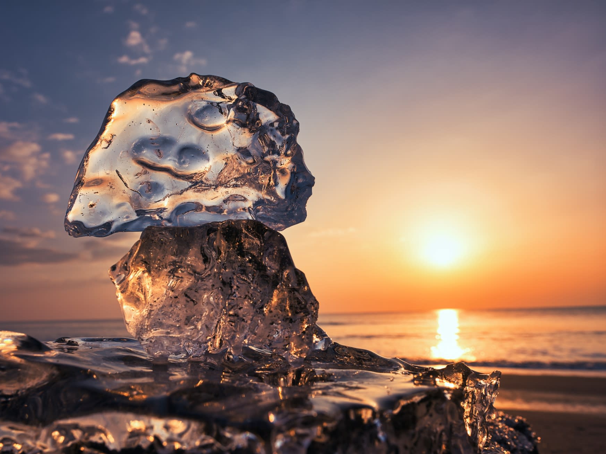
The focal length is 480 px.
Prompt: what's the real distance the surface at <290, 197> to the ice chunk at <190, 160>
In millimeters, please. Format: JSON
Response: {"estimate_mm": 74}

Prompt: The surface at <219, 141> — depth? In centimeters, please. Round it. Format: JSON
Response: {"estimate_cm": 32}

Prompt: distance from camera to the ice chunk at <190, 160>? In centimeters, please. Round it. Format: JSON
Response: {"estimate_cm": 32}

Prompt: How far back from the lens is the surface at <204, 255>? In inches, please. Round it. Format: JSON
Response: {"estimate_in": 12}

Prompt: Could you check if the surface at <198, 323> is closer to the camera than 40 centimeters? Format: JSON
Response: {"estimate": true}

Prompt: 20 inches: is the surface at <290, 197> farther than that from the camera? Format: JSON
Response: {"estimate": false}

